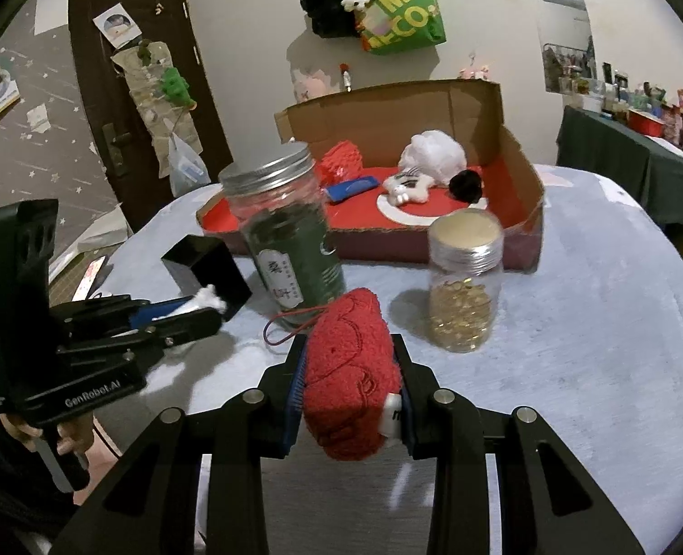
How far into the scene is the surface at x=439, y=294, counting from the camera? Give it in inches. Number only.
5.9

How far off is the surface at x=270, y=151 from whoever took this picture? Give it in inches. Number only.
6.1

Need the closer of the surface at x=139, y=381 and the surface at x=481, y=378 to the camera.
surface at x=139, y=381

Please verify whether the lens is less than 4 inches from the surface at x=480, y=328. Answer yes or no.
No.

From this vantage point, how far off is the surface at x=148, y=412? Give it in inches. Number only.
6.6

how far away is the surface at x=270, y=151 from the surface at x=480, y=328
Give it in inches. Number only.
6.5

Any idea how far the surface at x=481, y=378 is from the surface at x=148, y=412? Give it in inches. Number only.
9.6

